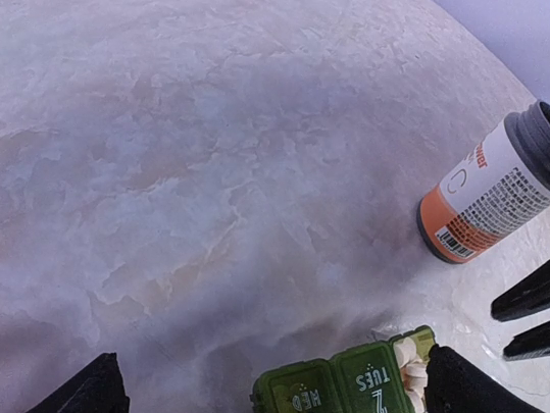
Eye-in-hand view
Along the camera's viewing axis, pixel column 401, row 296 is 18.3 cm out.
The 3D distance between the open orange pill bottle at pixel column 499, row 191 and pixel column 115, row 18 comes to 27.4 cm.
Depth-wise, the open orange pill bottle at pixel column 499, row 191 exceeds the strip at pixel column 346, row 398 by 3.8 cm.
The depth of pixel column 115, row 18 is 22.4 cm.
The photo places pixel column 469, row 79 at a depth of 37.7 cm.
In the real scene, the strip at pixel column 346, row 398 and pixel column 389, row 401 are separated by 2.0 cm, point to point.
